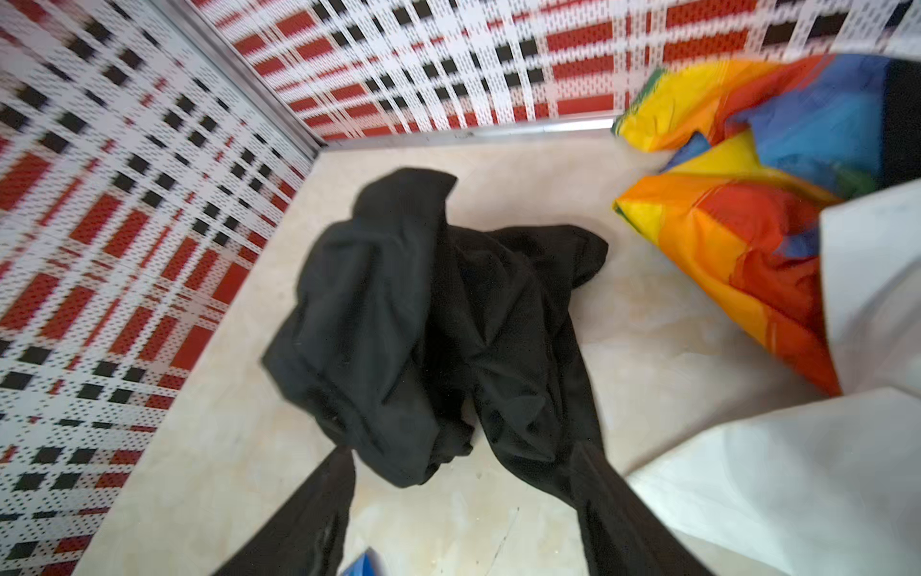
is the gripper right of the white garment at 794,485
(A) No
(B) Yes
A
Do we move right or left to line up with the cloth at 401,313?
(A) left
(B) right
A
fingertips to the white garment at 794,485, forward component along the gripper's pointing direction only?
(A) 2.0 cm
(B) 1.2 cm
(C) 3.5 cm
C
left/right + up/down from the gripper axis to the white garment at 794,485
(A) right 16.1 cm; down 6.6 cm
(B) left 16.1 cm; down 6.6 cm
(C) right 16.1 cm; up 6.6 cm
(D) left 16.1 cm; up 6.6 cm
A
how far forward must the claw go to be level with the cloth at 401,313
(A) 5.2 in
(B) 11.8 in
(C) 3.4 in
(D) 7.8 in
C
